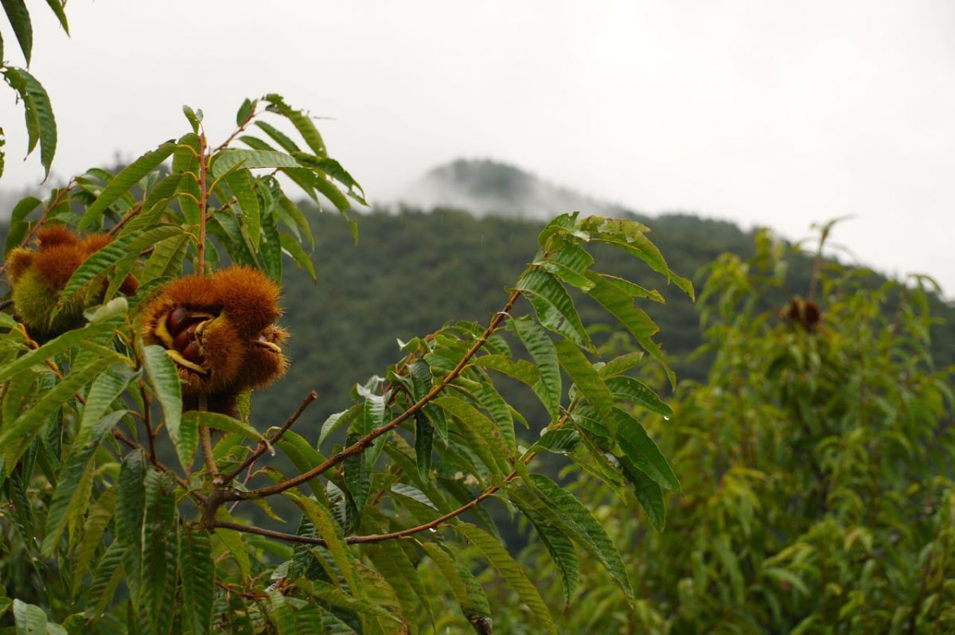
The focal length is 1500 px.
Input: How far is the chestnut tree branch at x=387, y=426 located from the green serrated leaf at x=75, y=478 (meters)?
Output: about 0.246 meters
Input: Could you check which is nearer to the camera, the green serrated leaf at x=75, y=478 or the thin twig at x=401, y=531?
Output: the green serrated leaf
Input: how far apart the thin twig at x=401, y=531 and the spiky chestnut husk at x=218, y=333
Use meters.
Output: about 0.223 meters
